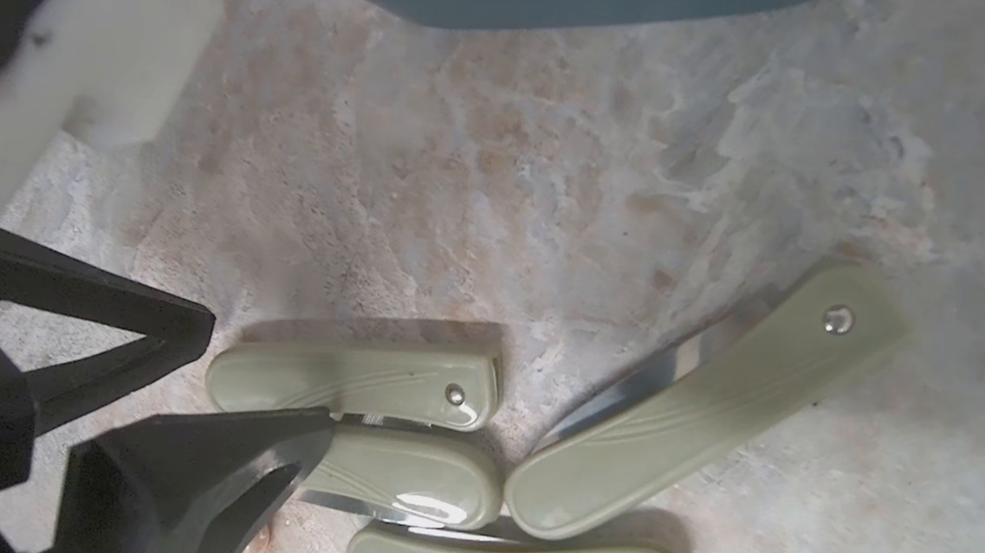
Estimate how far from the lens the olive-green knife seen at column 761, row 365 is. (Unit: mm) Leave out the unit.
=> 133
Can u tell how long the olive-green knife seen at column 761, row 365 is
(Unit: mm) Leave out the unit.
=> 103
